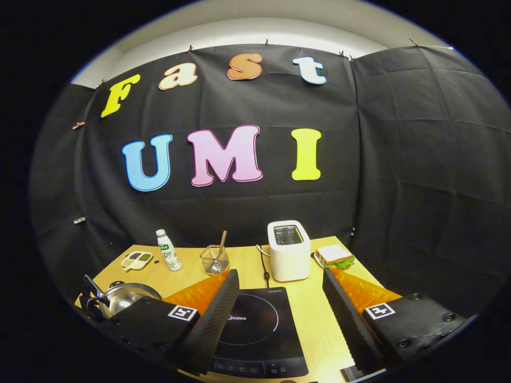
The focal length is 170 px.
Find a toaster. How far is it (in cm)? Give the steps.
Pixel: (288, 249)
Opposite edges: (269, 251), (310, 249)
Apparent size = √((310 − 269)² + (251 − 249)²) = 41 px
Physical size ≈ 11.8 cm
Distance = focal length × physical size ÷ apparent size = 170 × 11.8 ÷ 41 = 48.9 cm
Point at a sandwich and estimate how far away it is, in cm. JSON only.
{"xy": [335, 256], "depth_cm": 53.6}
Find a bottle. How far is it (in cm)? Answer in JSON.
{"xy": [167, 249], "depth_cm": 52.2}
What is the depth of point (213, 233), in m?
0.868
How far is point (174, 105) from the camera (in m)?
0.673
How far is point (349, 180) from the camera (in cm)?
95.8
